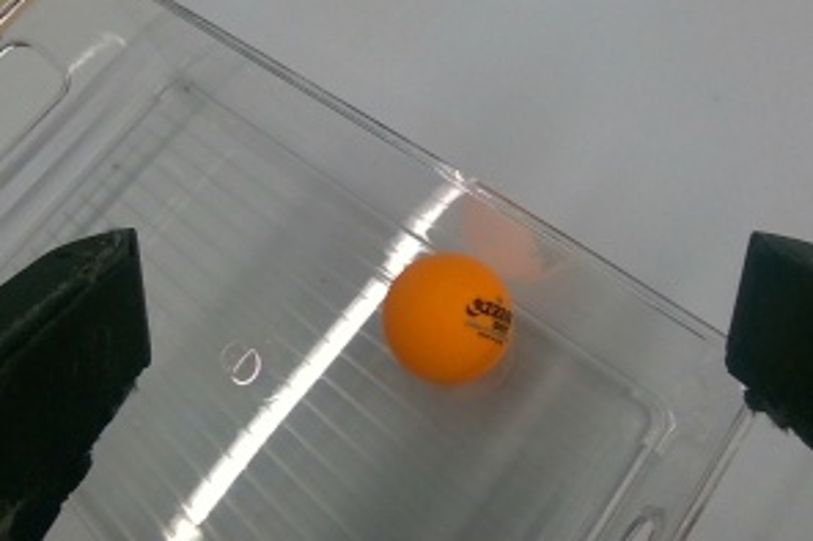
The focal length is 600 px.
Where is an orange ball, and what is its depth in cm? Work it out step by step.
Position in the image: (446, 300)
Edge pixels: (383, 318), (512, 318)
Span in pixels = 512 - 383 = 129 px
Physical span ≈ 3.8 cm
Distance from the camera = focal length × physical span / span in pixels = 600 × 3.8 / 129 = 17.7 cm
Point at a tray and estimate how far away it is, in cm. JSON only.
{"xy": [108, 119], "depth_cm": 28.6}
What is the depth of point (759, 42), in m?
0.23
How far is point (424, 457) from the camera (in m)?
0.19
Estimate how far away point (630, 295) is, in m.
0.20
